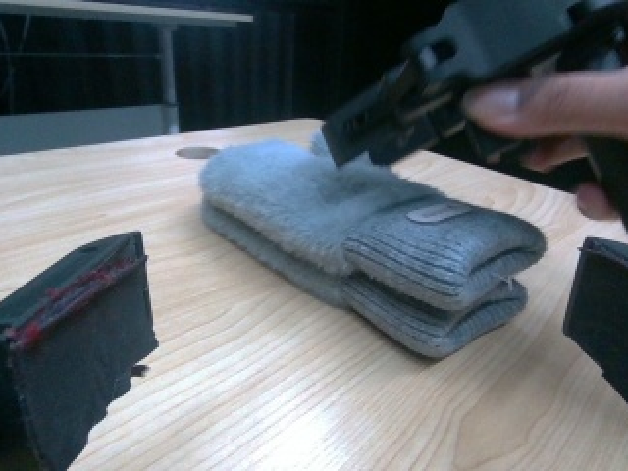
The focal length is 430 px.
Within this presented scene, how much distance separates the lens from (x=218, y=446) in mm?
154

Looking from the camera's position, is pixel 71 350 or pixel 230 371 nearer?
pixel 71 350

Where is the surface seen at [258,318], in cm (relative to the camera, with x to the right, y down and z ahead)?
(-2.9, 4.3, 22.2)

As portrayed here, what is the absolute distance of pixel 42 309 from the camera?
2.39 inches

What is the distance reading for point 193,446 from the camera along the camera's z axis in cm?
15.3

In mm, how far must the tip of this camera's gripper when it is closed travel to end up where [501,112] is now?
95

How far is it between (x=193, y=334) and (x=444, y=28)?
172 mm

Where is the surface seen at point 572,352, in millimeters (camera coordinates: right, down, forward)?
(131, 59, 214)

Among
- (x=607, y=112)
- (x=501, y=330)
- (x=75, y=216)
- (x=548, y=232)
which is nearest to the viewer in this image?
(x=607, y=112)

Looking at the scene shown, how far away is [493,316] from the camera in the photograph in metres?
0.22

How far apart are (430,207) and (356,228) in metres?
0.04

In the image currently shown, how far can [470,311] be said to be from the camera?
210 millimetres

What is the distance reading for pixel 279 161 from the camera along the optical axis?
0.883 feet

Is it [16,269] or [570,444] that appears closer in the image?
[570,444]

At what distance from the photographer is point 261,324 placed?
0.22 m

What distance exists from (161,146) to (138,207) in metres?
0.18

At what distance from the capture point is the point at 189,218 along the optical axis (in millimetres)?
323

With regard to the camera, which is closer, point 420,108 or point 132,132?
point 420,108

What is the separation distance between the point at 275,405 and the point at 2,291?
0.539 feet

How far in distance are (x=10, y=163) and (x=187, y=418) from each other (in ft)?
1.22

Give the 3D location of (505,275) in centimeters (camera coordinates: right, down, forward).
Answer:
(8.9, 1.9, 19.7)

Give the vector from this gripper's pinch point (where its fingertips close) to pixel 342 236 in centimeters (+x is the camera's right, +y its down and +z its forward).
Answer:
(0.3, -0.7, 9.5)

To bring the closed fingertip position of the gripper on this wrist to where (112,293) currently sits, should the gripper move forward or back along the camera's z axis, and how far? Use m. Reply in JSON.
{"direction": "back", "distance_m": 0.038}

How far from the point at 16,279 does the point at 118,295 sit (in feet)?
0.68

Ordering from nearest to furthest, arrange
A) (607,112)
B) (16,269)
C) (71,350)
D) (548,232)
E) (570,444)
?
(71,350), (607,112), (570,444), (16,269), (548,232)

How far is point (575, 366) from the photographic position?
205 mm

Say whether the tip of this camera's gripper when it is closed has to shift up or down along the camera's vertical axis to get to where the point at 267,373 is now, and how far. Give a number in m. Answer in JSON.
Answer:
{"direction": "down", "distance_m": 0.053}
